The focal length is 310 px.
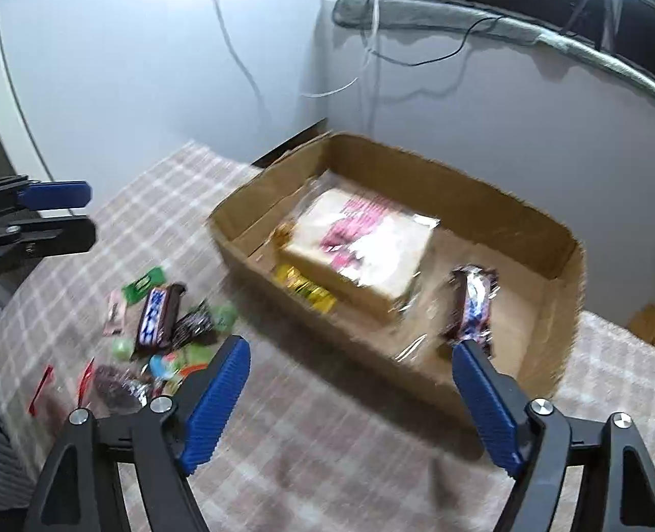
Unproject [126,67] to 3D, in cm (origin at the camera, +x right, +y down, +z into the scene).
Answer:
(-29.5, -27.8, 31.1)

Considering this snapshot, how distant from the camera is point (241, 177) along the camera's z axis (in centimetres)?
36.4

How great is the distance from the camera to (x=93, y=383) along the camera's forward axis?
182 millimetres

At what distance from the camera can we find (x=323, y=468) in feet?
0.551

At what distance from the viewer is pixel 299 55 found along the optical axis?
57.0cm

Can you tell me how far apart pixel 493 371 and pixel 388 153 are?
0.776 ft

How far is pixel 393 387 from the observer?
0.199 m

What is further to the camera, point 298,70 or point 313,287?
point 298,70

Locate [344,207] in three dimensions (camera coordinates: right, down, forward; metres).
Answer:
(0.013, -0.045, 0.239)

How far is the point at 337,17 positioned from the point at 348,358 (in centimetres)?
66.8

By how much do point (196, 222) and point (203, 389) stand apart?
10.85 inches

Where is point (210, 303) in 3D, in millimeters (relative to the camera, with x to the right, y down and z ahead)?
(-100, 32, 254)

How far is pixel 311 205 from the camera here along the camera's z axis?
0.242 meters

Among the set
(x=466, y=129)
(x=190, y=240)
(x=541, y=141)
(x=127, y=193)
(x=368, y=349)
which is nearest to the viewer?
(x=368, y=349)

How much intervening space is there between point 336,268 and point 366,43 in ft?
1.894

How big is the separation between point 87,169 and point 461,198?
0.484 m

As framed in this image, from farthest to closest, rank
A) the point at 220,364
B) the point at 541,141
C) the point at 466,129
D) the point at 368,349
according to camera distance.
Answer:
the point at 466,129 > the point at 541,141 > the point at 368,349 > the point at 220,364

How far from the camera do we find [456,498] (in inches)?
5.68

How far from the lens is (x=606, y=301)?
54.6 centimetres

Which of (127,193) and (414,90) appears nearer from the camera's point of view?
(127,193)

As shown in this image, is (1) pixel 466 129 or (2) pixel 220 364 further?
(1) pixel 466 129

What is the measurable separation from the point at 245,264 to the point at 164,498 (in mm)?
161

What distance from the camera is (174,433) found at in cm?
6.7
